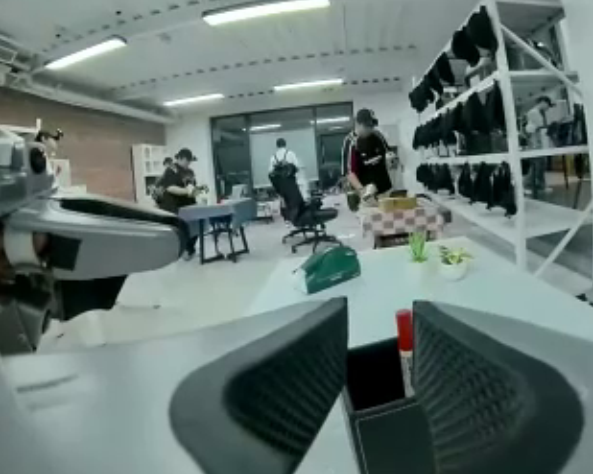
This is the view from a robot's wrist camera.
In camera coordinates, pixel (379, 37) has a depth of 3.15 metres.
The distance from the camera to pixel (505, 250) comes out to 2.19 metres.
In the real scene, pixel (227, 35) and pixel (478, 194) are separated by 3.48 metres, point to point.
